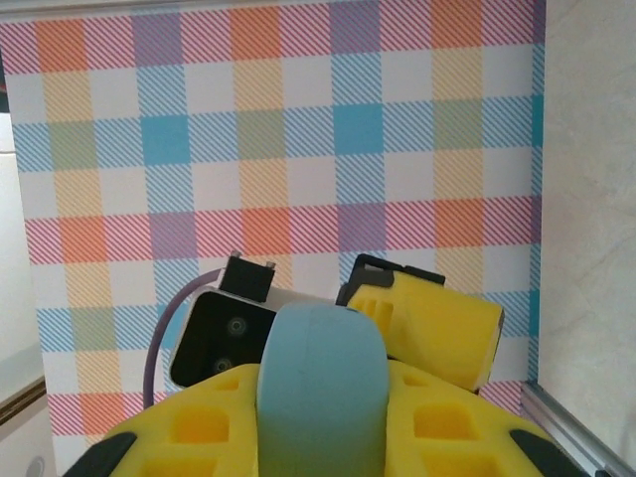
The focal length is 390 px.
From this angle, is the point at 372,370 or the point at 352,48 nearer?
the point at 372,370

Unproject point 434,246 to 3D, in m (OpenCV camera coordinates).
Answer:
(0.222, 0.013, 0.713)

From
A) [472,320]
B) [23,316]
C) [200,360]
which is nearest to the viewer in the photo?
[472,320]

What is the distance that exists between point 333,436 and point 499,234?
71.6 cm

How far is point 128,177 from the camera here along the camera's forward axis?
2.358 ft

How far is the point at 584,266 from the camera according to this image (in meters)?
0.539

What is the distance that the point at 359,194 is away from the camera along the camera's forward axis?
27.84 inches

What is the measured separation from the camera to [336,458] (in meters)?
0.074

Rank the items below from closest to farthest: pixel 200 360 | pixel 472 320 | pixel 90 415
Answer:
pixel 472 320, pixel 200 360, pixel 90 415

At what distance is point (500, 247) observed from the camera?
0.709 m

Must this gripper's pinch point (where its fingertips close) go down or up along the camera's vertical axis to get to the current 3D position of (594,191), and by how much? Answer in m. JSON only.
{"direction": "up", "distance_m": 0.099}

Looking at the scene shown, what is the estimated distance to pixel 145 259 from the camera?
735 mm

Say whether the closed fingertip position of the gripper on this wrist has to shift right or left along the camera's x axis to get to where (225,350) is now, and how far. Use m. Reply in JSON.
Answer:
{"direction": "left", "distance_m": 0.039}

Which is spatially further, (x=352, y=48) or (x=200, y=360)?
(x=352, y=48)

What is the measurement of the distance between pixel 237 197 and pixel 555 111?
53.8cm

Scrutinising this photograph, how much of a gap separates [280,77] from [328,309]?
2.204 feet

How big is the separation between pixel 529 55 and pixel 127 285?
33.08 inches

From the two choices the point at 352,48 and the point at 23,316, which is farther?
the point at 23,316

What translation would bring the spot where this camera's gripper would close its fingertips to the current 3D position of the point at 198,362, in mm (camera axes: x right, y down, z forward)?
(-49, 16, 68)

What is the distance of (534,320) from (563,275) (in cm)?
16.6

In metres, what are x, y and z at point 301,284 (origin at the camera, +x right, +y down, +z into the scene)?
(-0.022, 0.083, 0.728)

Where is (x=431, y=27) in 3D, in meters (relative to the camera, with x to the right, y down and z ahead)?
(0.206, -0.370, 0.674)

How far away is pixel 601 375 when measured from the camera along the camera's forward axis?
1.687 ft

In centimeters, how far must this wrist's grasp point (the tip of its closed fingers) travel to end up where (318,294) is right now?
63.9

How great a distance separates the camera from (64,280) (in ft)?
2.451

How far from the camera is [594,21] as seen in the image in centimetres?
50.1

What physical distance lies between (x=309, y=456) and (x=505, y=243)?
725mm
